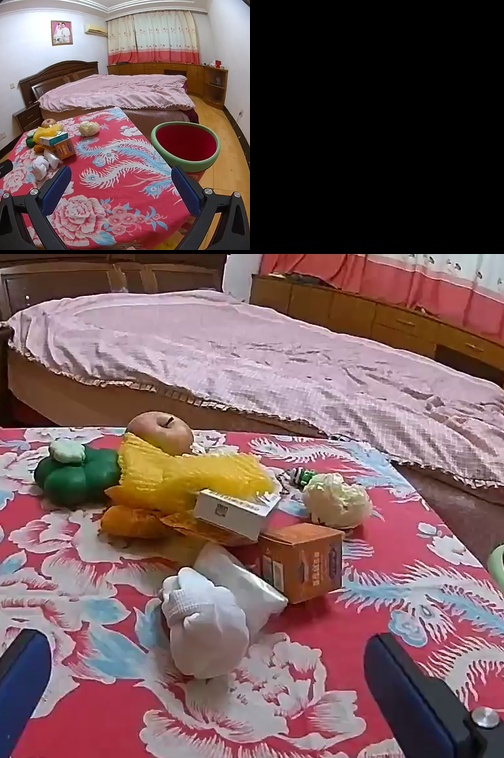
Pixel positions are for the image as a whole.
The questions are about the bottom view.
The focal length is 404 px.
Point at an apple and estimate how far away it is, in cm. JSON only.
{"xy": [161, 433], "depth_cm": 39.3}
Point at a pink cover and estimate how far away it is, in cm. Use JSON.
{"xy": [248, 364], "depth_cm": 110.8}
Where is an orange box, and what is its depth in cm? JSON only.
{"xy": [303, 560], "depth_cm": 26.9}
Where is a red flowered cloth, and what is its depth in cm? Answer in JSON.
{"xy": [150, 743], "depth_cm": 19.7}
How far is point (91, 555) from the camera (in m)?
0.317
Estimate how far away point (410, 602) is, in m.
0.307
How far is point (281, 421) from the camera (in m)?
0.901
